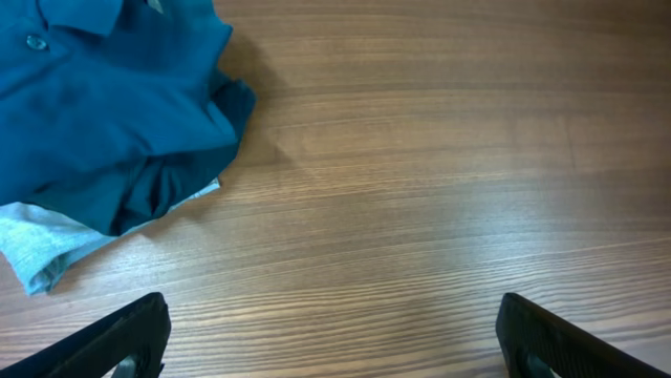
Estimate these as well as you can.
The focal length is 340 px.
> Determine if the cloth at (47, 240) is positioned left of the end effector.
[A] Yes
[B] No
[A] Yes
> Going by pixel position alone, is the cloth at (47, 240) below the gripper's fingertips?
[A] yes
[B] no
[B] no
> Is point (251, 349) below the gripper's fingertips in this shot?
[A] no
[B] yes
[B] yes
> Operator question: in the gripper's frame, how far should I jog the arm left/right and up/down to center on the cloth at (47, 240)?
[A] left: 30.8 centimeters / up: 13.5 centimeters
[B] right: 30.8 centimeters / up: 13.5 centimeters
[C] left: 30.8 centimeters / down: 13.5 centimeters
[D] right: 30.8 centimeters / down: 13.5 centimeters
[C] left: 30.8 centimeters / down: 13.5 centimeters
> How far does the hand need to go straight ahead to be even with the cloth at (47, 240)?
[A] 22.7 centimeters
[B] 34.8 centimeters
[A] 22.7 centimeters
